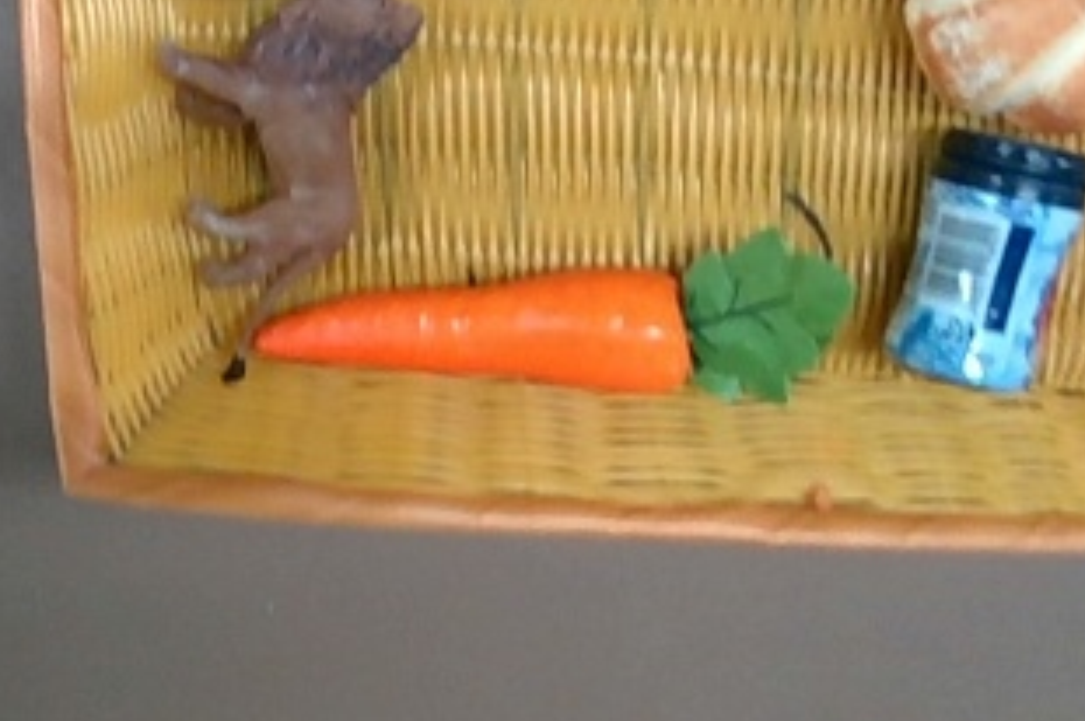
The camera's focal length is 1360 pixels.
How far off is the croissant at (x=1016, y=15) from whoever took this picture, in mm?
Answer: 400 mm
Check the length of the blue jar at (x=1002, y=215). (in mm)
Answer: 78 mm
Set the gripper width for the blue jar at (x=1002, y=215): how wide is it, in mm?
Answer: 43 mm
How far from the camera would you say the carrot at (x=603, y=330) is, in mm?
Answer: 435 mm
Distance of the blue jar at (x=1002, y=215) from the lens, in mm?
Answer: 417 mm
